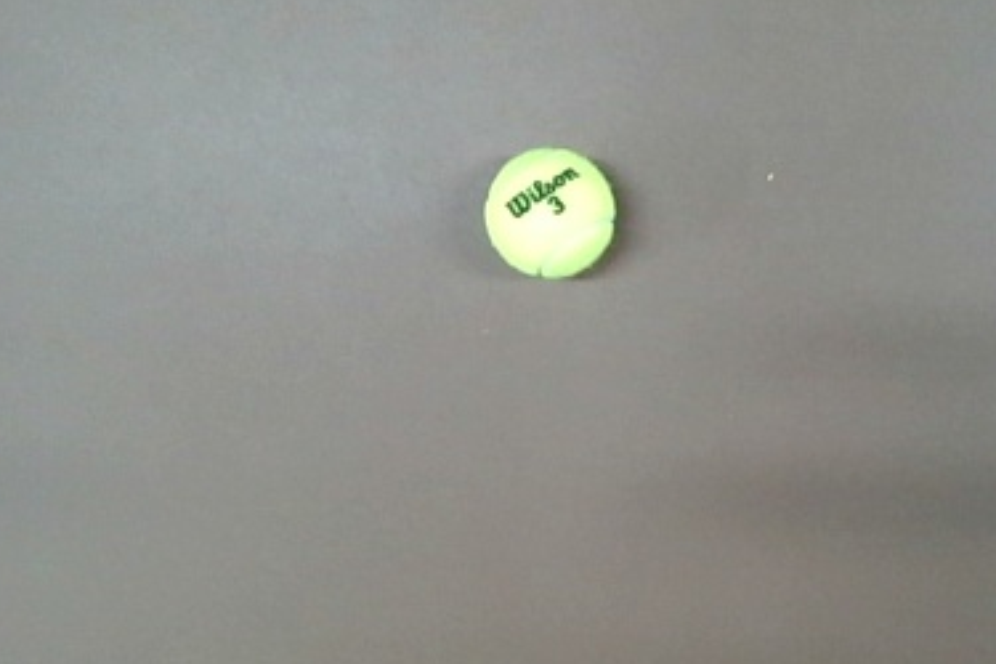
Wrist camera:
Can you estimate how wide the tennis ball at x=551, y=211 actually is?

0.066 m

Need depth of the tennis ball at x=551, y=211 from the camera.

0.522 m

